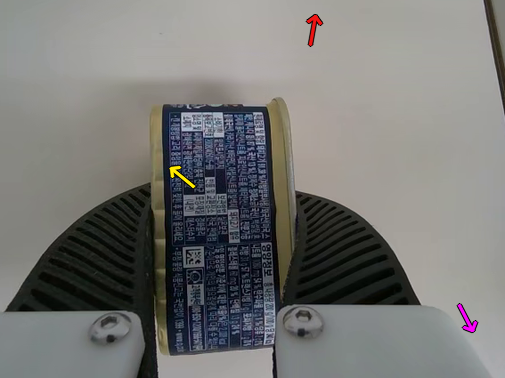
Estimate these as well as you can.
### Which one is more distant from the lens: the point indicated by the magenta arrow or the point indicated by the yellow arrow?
The point indicated by the magenta arrow.

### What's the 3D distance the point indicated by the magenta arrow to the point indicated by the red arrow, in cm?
Around 21.1 centimetres.

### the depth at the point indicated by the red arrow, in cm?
Around 20.3 centimetres.

